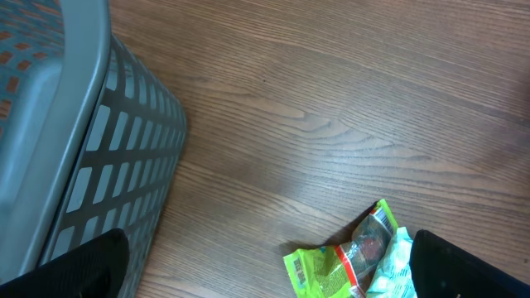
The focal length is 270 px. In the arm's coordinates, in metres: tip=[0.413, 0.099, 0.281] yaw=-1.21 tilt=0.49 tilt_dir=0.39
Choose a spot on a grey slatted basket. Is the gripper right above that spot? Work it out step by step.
Grey slatted basket: pixel (109, 165)
Going straight down, the gripper lands at: (269, 181)
Error right in the image: about -0.103 m
Error up in the image: about 0.026 m
Image right, in the arm's axes = (cos(yaw), sin(yaw)) = (cos(-1.21), sin(-1.21)) = (0.353, -0.936)
Image up, in the arm's axes = (-sin(yaw), cos(yaw)) = (0.936, 0.353)
Move = error right * image right + error up * image up = -0.103 * (0.353, -0.936) + 0.026 * (0.936, 0.353) = (-0.012, 0.106) m
Target = tip + move = (0.413, 0.099) + (-0.012, 0.106) = (0.401, 0.205) m
Distance to move = sqrt((-0.012)^2 + 0.106^2) = 0.107 m
Lined up (within 0.02 m)? 0.107 >= 0.02, so no
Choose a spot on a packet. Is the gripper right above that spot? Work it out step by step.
Packet: pixel (330, 270)
Going straight down, the gripper lands at: (269, 181)
Error right in the image: about 0.076 m
Error up in the image: about -0.105 m
Image right, in the arm's axes = (cos(yaw), sin(yaw)) = (cos(-1.21), sin(-1.21)) = (0.353, -0.936)
Image up, in the arm's axes = (-sin(yaw), cos(yaw)) = (0.936, 0.353)
Move = error right * image right + error up * image up = 0.076 * (0.353, -0.936) + (-0.105) * (0.936, 0.353) = (-0.071, -0.108) m
Target = tip + move = (0.413, 0.099) + (-0.071, -0.108) = (0.342, -0.009) m
Distance to move = sqrt((-0.071)^2 + (-0.108)^2) = 0.129 m
Lined up (within 0.02 m)? 0.129 >= 0.02, so no
